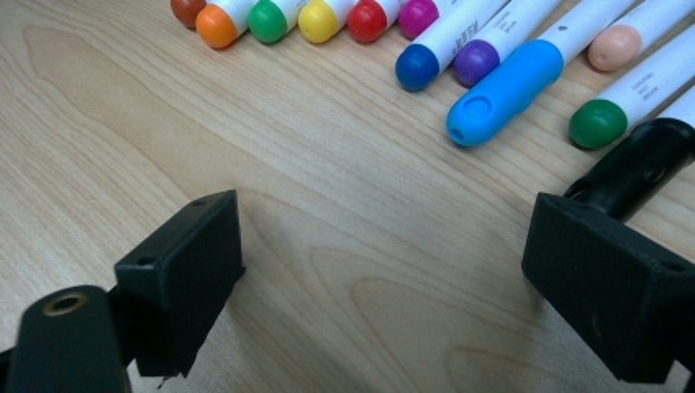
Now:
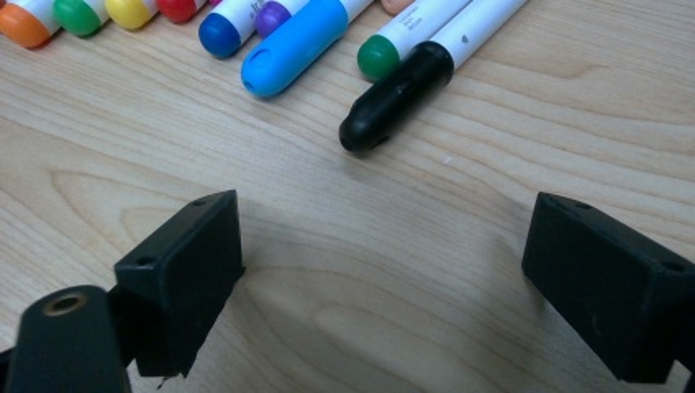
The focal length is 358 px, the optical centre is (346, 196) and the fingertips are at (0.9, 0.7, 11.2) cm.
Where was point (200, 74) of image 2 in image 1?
[387, 104]
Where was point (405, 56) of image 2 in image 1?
[635, 128]
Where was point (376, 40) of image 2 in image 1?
[601, 104]
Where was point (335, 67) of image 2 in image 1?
[534, 122]
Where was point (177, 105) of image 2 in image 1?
[364, 136]
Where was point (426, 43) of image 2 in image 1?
[668, 120]
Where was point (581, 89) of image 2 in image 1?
out of view
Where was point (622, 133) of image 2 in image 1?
out of view
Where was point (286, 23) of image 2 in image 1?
[501, 70]
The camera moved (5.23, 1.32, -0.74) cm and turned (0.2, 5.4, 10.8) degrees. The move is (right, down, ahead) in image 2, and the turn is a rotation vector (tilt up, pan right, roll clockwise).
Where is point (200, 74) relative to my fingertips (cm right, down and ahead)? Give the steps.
In image 1: (387, 104)
Lens distortion: small
With the camera's turn undone = (387, 104) rotated by (-0.2, -5.4, -10.8) degrees = (336, 103)
Parallax in x = 336 - 200 = 136 px
Pixels from centre = 336 - 346 = -10 px
Depth = (focal length * move right - pixels from centre * move ahead) / parallax = (358 * 5.23 - (-10) * (-0.74)) / 136 = (1872.34 - 7.4) / 136 = 1864.94 / 136 = 13.7 cm
Right of the camera = (x - centre x) * depth / focal length = (200 - 346) * 13.7 / 358 = -5.6 cm
Down from the camera = (y - centre y) * depth / focal length = (74 - 196) * 13.7 / 358 = -4.7 cm
Offset = (right, down, depth) - fingertips = (-5.6, -4.7, 13.7) - (0.9, 0.7, 11.2) = (-6.5, -5.4, 2.5) cm
Between the fingers? no
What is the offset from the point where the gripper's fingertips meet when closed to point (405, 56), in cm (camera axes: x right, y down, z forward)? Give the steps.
In image 1: (635, 128)
Lens distortion: small
With the camera's turn undone = (635, 128) rotated by (-0.2, -5.4, -10.8) degrees = (567, 87)
Parallax in x = 567 - 405 = 162 px
Pixels from centre = 567 - 346 = 221 px
Depth = (focal length * move right - pixels from centre * move ahead) / parallax = (358 * 5.23 - 221 * (-0.74)) / 162 = (1872.34 - (-163.54)) / 162 = 2035.88 / 162 = 12.6 cm
Right of the camera = (x - centre x) * depth / focal length = (405 - 346) * 12.6 / 358 = 2.1 cm
Down from the camera = (y - centre y) * depth / focal length = (56 - 196) * 12.6 / 358 = -4.9 cm
Offset = (right, down, depth) - fingertips = (2.1, -4.9, 12.6) - (0.9, 0.7, 11.2) = (1.2, -5.6, 1.4) cm
Between the fingers? no
